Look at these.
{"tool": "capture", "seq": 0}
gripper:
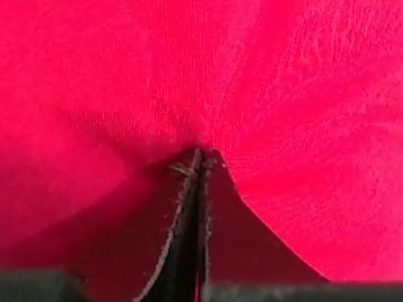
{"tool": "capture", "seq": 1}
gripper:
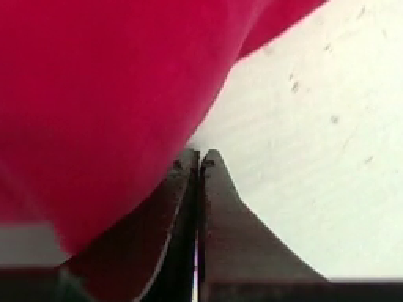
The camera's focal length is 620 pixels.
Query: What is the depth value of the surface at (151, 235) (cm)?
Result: Estimated at 9.7 centimetres.
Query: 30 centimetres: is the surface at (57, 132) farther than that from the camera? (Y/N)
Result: N.
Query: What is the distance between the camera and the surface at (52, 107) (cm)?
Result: 12.7 centimetres from the camera.
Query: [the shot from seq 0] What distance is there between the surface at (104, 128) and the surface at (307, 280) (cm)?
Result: The distance is about 6.6 centimetres.
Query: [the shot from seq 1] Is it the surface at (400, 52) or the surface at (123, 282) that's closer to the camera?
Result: The surface at (123, 282).
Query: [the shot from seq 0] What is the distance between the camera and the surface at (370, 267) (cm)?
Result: 17.1 centimetres.
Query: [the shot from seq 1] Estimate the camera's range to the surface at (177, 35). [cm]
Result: 13.6 centimetres, roughly.
